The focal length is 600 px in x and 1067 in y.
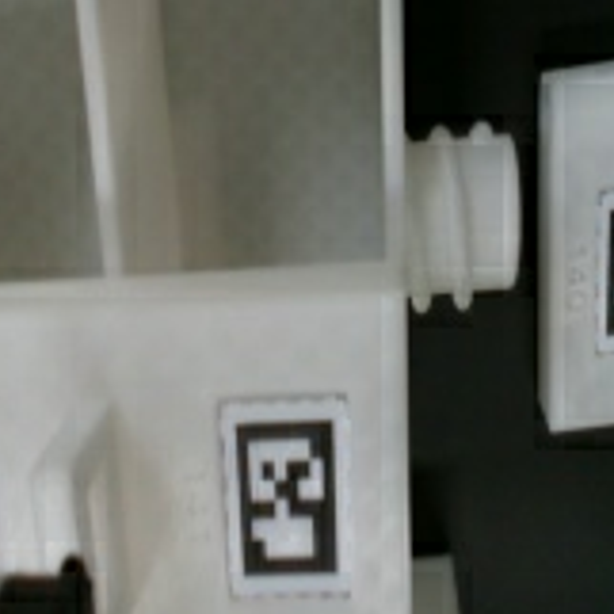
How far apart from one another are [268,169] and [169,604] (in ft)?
0.230

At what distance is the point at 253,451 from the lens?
12.4 centimetres

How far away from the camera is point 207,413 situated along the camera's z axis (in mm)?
123

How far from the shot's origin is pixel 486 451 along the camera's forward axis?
180mm

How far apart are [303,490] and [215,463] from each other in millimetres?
18

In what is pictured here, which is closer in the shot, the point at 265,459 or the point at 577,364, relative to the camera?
the point at 265,459

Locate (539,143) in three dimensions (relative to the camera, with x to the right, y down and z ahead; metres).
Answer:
(0.063, -0.025, 0.158)

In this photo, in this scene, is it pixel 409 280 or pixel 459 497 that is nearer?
pixel 409 280

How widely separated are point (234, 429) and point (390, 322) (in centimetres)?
3.4

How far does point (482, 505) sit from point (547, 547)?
0.022 metres

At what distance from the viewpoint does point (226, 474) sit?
0.125m

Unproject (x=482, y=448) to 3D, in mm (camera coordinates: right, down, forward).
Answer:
(53, 24, 179)

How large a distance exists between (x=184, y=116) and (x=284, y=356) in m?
0.067

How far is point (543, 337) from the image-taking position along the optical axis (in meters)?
0.163

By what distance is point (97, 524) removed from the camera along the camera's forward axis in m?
0.121

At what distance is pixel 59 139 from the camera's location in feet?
0.567

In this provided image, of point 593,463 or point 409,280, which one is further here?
point 593,463

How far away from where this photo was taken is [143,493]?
128 mm

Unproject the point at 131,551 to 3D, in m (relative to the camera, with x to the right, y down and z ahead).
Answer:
(-0.037, 0.029, 0.131)

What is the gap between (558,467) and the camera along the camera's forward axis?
0.178 meters

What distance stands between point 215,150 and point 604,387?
0.113 m
